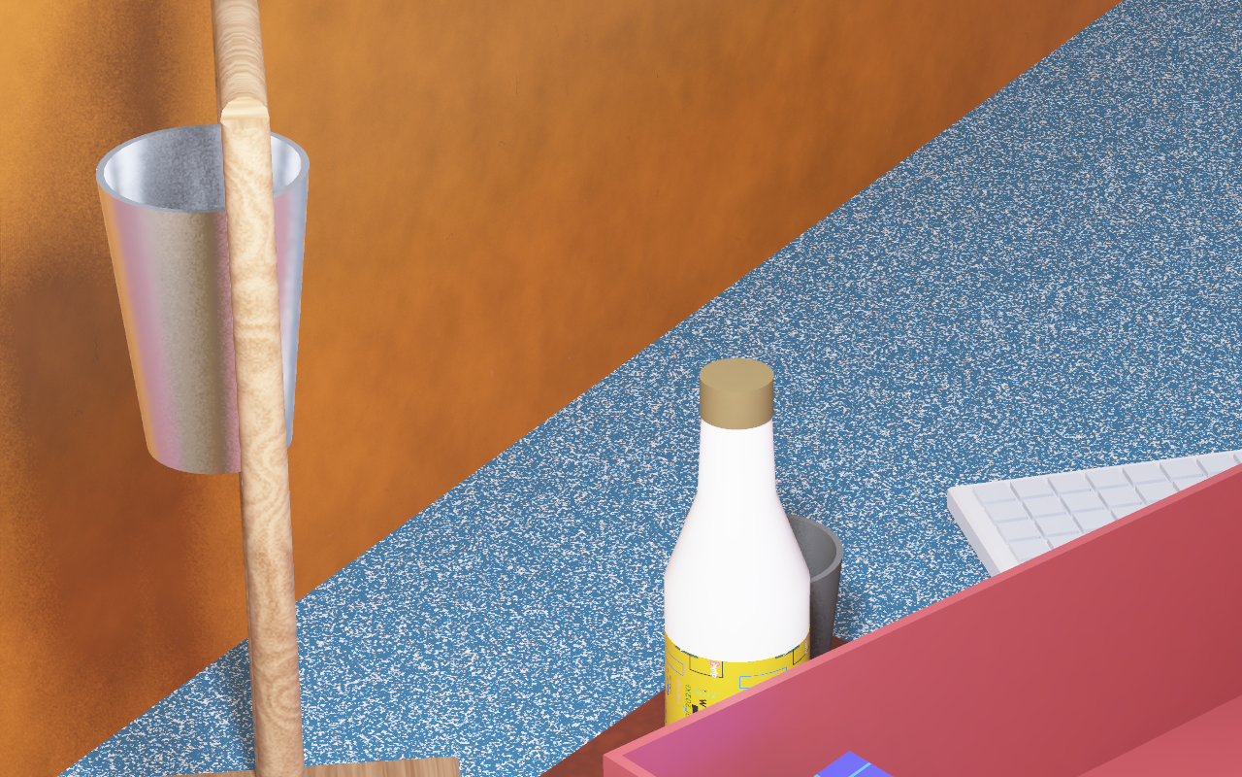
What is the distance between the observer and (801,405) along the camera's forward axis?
2297 millimetres

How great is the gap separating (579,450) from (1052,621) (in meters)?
0.394

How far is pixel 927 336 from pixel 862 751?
0.524 m

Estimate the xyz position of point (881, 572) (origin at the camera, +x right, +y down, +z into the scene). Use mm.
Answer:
(123, 87, 2145)

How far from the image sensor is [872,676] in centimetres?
186.2

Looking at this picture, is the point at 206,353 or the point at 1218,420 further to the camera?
the point at 1218,420

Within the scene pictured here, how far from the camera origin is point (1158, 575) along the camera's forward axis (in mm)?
1964

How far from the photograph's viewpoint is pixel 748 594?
1838mm

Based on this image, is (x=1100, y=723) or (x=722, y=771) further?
(x=1100, y=723)

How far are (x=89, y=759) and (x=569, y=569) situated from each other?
0.267 m

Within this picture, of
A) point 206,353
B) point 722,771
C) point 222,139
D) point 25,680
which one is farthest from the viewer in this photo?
point 25,680

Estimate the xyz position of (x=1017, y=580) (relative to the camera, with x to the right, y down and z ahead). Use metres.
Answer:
(0.166, 0.080, 1.902)

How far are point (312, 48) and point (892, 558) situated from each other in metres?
0.383

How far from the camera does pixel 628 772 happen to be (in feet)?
5.802

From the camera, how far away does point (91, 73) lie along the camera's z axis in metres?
2.086

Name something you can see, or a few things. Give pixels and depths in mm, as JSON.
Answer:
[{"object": "cup", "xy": [191, 286], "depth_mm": 1652}]

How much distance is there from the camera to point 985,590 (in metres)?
1.890

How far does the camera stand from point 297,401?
2299 mm
